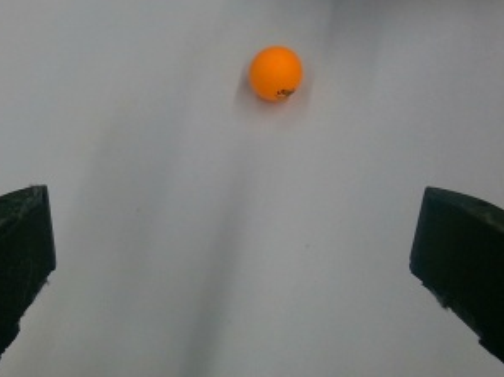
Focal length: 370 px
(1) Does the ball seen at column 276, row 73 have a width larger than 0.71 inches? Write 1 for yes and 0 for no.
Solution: 1
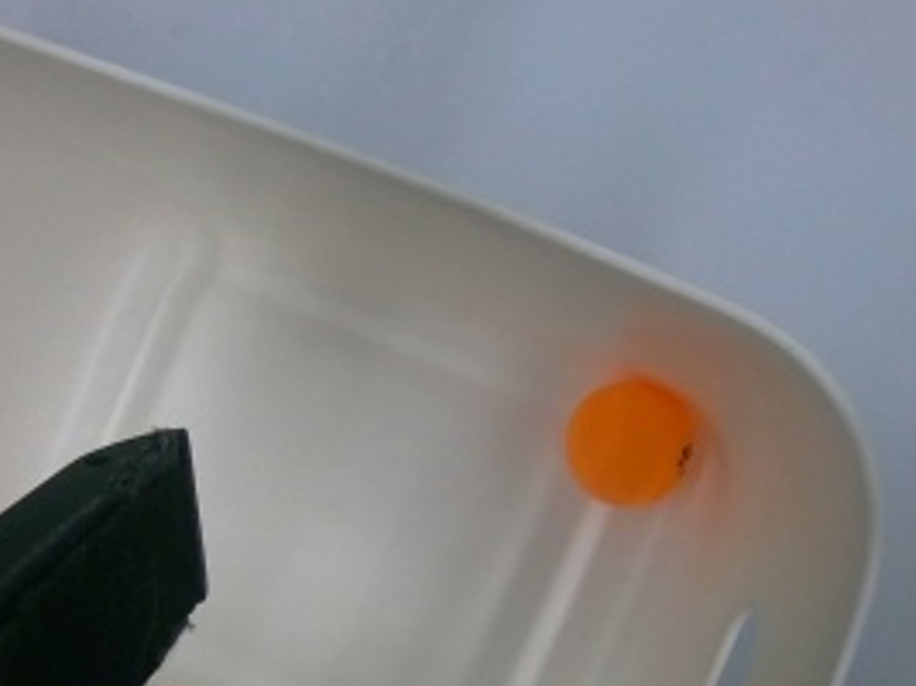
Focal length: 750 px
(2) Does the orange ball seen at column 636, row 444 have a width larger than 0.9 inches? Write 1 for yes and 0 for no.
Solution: 1
